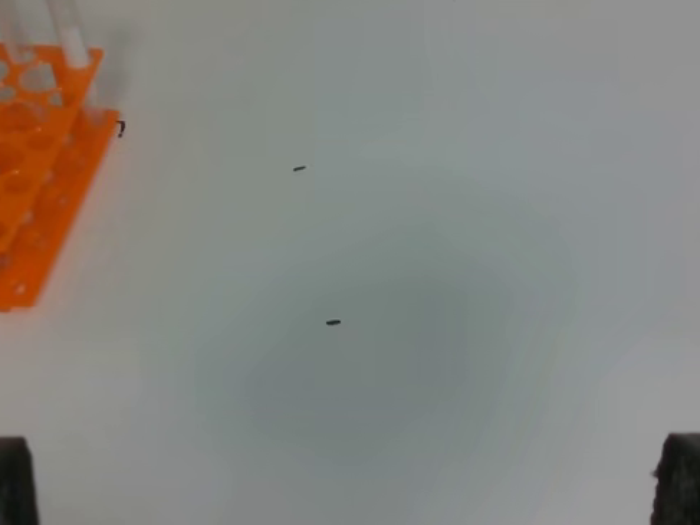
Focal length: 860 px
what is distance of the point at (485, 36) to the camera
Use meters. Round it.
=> The point at (485, 36) sits about 0.64 meters away.
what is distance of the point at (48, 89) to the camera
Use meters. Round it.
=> The point at (48, 89) sits about 0.52 meters away.
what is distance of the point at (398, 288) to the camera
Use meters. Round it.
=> The point at (398, 288) sits about 0.48 meters away.
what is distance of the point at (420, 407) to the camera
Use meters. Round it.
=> The point at (420, 407) sits about 0.43 meters away.
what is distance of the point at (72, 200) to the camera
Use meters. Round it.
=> The point at (72, 200) sits about 0.51 meters away.
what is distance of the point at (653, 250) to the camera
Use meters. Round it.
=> The point at (653, 250) sits about 0.49 meters away.
